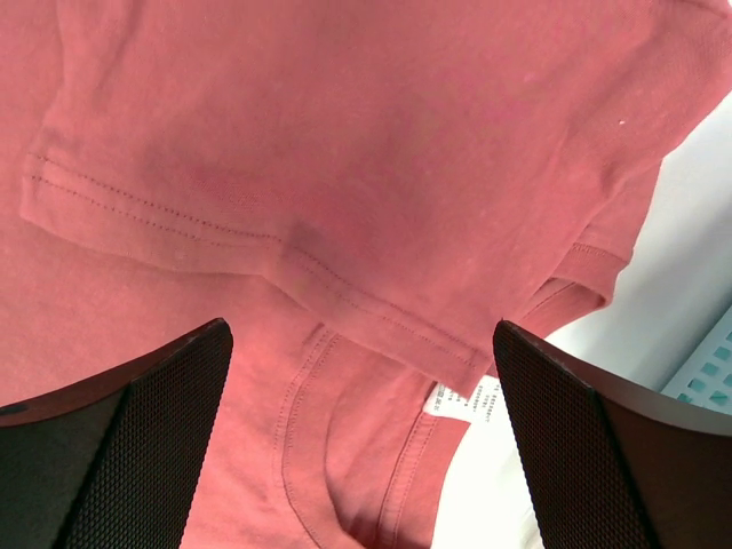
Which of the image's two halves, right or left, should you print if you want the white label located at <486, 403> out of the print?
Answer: Left
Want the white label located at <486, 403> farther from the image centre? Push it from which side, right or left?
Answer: Left
